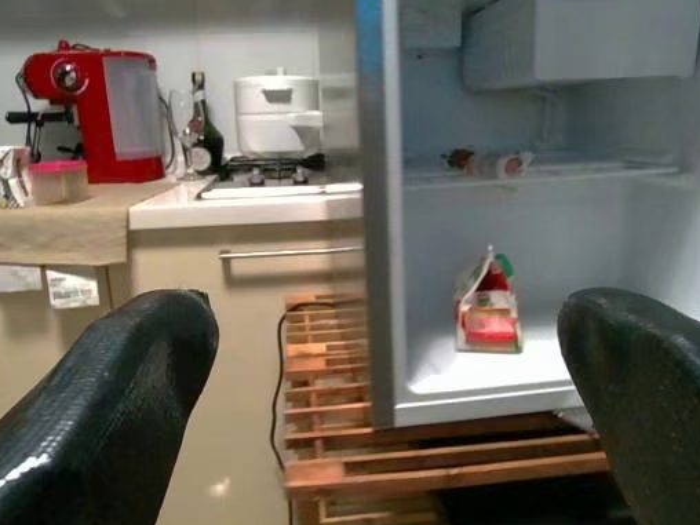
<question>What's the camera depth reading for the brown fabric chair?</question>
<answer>This photo doesn't show any brown fabric chair.</answer>
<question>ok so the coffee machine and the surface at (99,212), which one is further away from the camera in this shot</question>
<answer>The coffee machine, by depth.</answer>
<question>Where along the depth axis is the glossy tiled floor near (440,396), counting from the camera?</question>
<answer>I'd need a view that shows the glossy tiled floor, and this one doesn't.</answer>
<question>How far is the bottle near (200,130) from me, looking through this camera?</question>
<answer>Roughly 49.3 inches.</answer>
